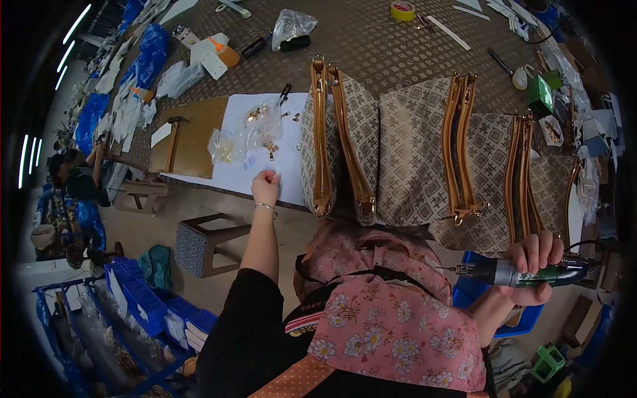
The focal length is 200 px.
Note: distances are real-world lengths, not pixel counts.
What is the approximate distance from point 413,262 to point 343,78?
378 millimetres

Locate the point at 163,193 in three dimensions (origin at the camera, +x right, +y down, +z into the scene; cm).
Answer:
(-156.9, -9.0, 158.9)

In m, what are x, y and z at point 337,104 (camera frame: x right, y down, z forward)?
(0.033, -0.192, 0.366)

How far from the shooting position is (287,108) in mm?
577

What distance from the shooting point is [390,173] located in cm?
43.2

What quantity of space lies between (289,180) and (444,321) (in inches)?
19.80

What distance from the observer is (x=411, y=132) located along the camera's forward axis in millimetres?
421

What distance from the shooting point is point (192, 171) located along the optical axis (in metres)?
0.64

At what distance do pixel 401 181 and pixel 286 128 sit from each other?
1.166 feet

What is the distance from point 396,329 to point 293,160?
0.49 metres

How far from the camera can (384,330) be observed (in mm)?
165

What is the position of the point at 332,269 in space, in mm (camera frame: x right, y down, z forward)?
(23, 129, 381)

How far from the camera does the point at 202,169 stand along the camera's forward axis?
627 mm

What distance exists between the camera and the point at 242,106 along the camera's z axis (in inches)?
23.51

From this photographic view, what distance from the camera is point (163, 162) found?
657 mm

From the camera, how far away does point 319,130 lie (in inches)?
14.67
